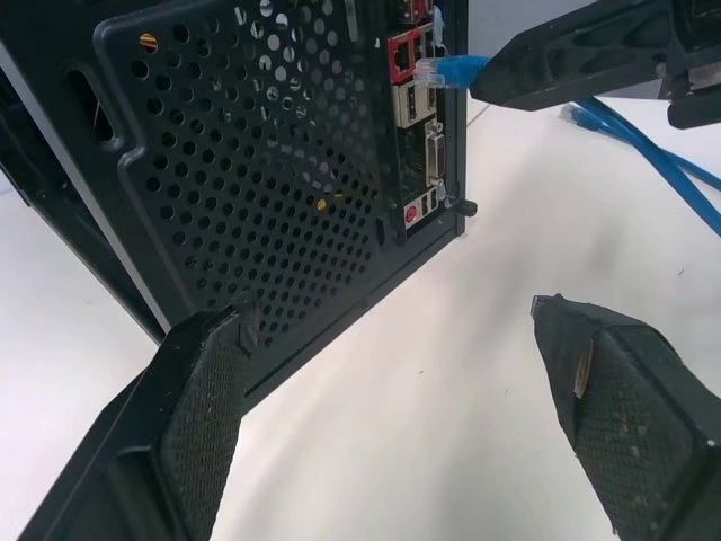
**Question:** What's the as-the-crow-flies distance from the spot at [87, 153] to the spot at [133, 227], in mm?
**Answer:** 25

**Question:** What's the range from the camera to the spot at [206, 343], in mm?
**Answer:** 76

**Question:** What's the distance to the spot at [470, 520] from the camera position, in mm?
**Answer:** 159

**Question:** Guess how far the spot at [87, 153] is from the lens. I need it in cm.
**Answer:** 12.2

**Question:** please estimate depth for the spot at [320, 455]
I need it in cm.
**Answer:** 18.6

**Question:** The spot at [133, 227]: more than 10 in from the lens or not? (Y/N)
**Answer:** N.

